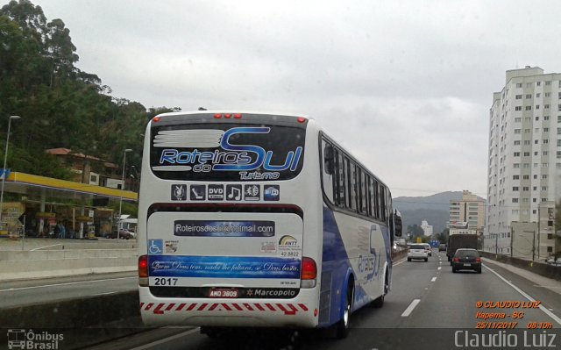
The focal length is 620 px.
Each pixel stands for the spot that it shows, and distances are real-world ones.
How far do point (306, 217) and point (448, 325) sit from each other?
5.12m

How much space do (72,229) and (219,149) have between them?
2452 inches

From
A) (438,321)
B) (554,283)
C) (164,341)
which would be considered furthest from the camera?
(554,283)

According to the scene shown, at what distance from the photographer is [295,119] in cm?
886

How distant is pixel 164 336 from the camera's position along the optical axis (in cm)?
1044

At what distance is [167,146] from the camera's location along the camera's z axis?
8.91m

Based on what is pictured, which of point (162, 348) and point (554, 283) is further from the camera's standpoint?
point (554, 283)

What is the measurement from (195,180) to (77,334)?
108 inches

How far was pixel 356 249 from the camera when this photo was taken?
38.6 ft

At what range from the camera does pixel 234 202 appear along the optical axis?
27.9 feet

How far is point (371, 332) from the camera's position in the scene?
37.0ft

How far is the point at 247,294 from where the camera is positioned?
330 inches

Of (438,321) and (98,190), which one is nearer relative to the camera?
(438,321)

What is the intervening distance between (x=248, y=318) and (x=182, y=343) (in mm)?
2125

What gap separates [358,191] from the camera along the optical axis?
12.2 meters

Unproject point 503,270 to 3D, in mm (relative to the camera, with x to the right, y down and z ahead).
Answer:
(14474, 6199, 40281)

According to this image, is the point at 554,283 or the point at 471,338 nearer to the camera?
the point at 471,338

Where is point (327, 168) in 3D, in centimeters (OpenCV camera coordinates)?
(70, -9, 928)

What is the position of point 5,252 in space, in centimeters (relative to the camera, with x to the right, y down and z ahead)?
(-1082, 304, 2445)

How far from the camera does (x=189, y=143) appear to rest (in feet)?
29.0

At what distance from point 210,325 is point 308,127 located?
3042mm

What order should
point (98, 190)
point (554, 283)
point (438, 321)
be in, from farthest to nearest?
point (98, 190) → point (554, 283) → point (438, 321)

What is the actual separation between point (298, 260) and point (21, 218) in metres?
51.4
